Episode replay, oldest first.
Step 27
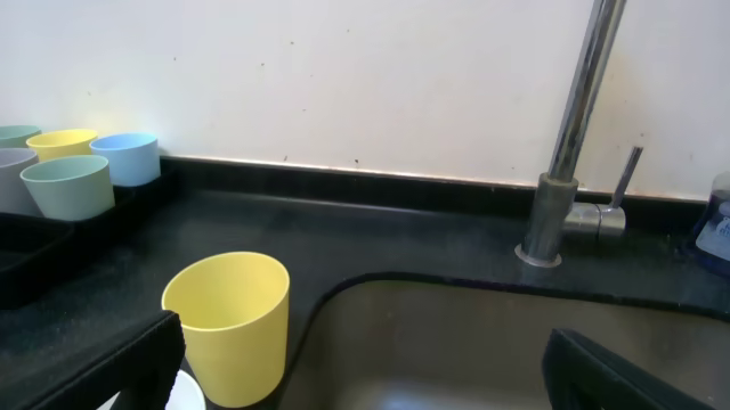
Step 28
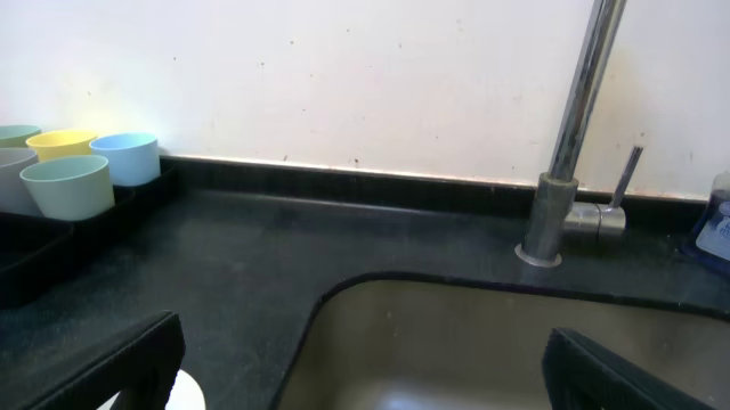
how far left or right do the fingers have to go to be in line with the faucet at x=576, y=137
Roughly 19.1 cm right for the faucet at x=576, y=137.
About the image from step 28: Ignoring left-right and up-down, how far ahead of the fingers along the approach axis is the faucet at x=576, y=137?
About 26.6 cm, forward only.
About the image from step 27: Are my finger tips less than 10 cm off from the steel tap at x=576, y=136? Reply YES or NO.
NO.
